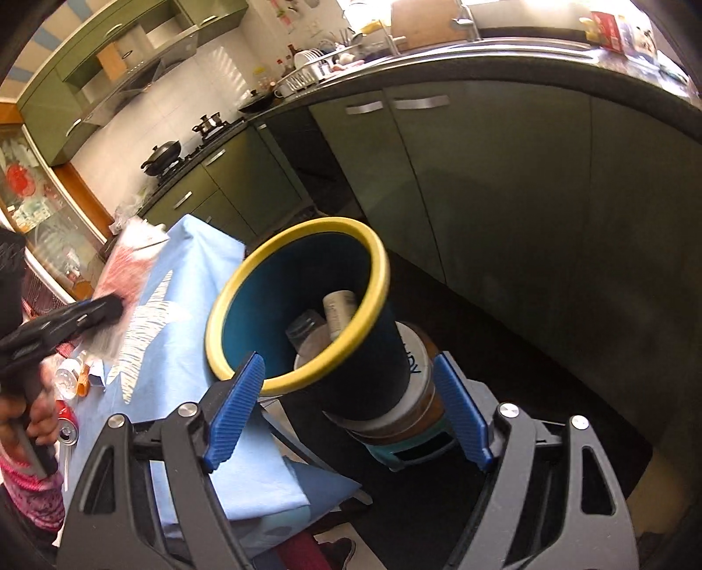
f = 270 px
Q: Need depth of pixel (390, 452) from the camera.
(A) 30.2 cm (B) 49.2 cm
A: (B)
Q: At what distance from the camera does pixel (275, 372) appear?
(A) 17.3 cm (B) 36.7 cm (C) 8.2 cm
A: (B)
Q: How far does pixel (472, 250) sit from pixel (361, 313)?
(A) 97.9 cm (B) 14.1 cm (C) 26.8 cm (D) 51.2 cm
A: (D)
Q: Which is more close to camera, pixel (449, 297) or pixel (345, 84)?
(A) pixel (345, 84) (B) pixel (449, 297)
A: (A)
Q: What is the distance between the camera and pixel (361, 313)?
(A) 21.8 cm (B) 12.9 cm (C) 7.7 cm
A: (A)
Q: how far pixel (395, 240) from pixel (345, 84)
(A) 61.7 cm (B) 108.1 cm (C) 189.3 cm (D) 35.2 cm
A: (A)
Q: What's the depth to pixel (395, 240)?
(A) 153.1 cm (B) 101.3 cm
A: (B)
